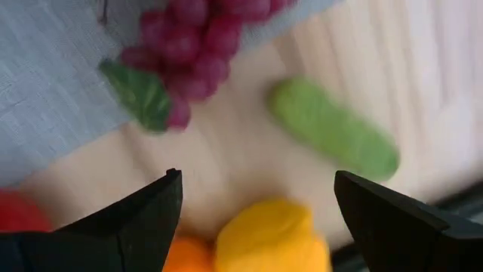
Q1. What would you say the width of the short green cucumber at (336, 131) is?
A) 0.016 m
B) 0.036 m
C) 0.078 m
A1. B) 0.036 m

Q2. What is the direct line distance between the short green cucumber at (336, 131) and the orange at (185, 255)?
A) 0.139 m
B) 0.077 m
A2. A) 0.139 m

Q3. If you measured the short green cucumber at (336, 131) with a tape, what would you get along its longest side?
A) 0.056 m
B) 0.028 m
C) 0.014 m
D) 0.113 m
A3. D) 0.113 m

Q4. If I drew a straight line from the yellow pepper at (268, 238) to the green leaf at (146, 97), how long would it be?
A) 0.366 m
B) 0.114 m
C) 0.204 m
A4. B) 0.114 m

